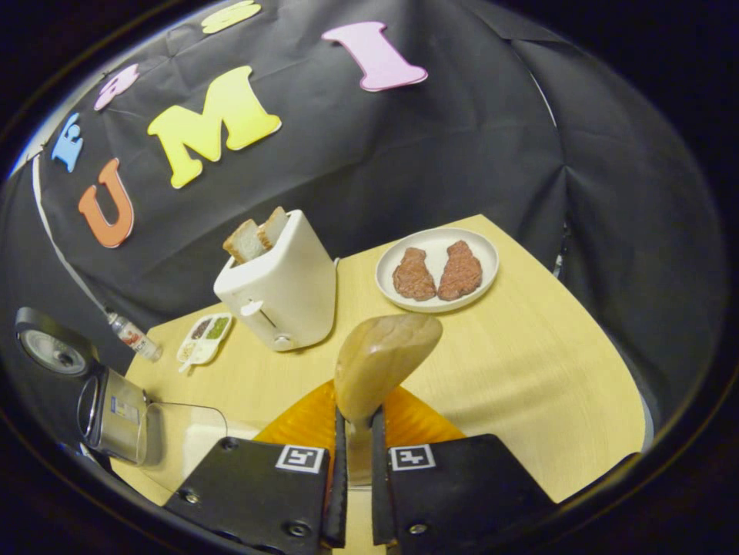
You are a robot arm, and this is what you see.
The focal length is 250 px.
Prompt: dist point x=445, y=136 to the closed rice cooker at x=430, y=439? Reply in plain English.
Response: I can't find the closed rice cooker in this picture.

Prompt: What's the depth to the plate at x=437, y=270? Reply in plain English.
Response: The picture puts the plate at x=437, y=270 at a depth of 396mm.

Prompt: Taking depth into account, what's the distance between point x=324, y=456 and point x=509, y=187? Reply in plain English.
Response: The vector from point x=324, y=456 to point x=509, y=187 has a length of 752mm.

Prompt: Tell me how far into the scene point x=256, y=350 sits, measured from the camera. Reply in plain English.
Response: The camera is separated from point x=256, y=350 by 402mm.

Prompt: the depth at the white toaster? Reply in plain English.
Response: In this image, the depth of the white toaster is roughly 300mm.

